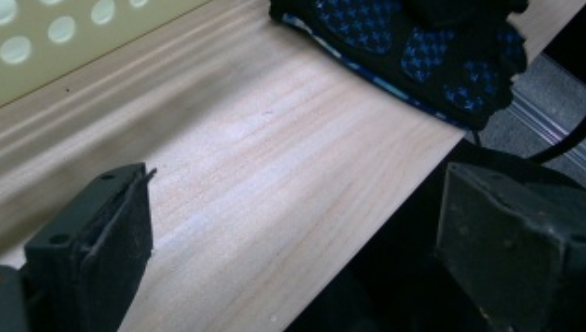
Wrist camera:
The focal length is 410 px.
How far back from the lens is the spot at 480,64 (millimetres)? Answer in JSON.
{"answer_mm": 186}
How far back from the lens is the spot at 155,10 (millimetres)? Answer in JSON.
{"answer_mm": 147}
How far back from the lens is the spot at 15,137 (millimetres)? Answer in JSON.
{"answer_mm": 120}
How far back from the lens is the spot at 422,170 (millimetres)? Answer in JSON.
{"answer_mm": 163}
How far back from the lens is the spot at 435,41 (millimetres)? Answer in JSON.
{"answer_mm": 184}
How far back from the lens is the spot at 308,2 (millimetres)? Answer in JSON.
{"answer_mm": 175}
